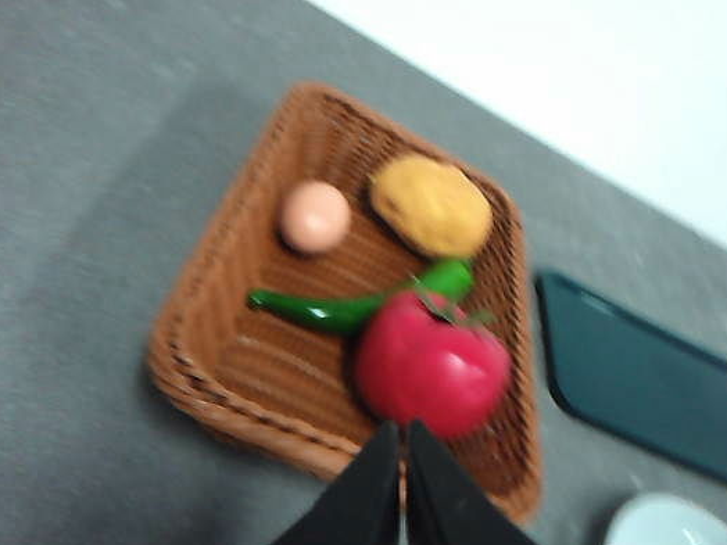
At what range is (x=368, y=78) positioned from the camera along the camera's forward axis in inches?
25.41

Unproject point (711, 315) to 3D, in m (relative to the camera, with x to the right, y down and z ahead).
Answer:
(0.390, 0.048, 0.687)

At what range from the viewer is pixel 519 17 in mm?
684

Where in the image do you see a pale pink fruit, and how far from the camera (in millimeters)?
(315,214), 381 millimeters

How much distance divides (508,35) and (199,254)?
0.530m

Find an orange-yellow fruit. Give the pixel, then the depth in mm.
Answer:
[429,205], 423 mm

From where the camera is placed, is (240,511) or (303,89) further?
(303,89)

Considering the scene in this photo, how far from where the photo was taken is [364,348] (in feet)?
1.068

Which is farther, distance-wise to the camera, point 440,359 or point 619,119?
point 619,119

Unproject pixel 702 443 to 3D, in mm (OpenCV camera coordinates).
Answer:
(282, 142, 507)

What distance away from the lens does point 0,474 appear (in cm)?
25.6

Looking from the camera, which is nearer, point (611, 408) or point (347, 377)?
point (347, 377)

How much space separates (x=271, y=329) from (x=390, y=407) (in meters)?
0.086

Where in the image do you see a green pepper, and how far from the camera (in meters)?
(353, 303), 0.369 meters

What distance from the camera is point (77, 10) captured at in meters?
0.479

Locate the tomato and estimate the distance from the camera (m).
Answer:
(429, 368), 0.300 m

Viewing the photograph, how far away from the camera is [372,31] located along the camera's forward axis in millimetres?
708

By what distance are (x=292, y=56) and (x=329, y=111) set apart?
16.6 centimetres

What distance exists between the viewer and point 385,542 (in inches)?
3.76

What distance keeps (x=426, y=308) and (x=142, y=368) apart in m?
0.144

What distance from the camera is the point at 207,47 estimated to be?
533 mm

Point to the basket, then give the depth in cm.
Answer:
(242,357), 33.6 cm
